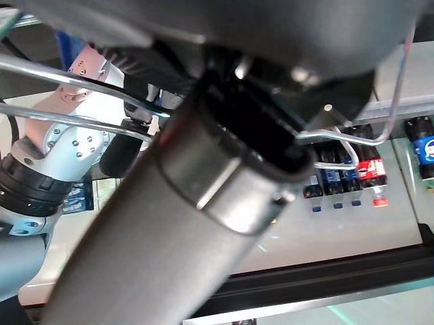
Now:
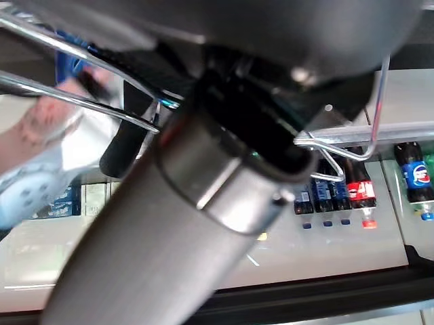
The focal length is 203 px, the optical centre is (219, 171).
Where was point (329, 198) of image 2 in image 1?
[338, 180]
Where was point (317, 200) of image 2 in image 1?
[326, 182]
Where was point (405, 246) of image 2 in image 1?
[419, 224]
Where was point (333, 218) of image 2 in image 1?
[344, 200]
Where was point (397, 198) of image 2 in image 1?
[408, 176]
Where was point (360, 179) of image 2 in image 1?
[370, 157]
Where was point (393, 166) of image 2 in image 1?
[404, 143]
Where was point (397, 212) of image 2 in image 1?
[409, 190]
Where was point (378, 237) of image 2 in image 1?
[391, 217]
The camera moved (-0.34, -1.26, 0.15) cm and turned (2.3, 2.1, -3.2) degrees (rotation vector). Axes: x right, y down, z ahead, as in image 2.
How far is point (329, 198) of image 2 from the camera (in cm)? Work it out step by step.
In image 1: (338, 180)
Lens distortion: small
Corrected for the turn = (338, 180) rotated by (-2.3, -2.1, 3.2) degrees = (328, 194)
Parallax in y = 194 - 198 = -4 px, too small to triangulate
Depth: about 71.5 cm
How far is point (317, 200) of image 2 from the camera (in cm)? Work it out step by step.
In image 1: (326, 182)
Lens distortion: small
Corrected for the turn = (326, 182) rotated by (-2.3, -2.1, 3.2) degrees = (316, 196)
Parallax in y = 196 - 200 = -4 px, too small to triangulate
Depth: about 72.1 cm
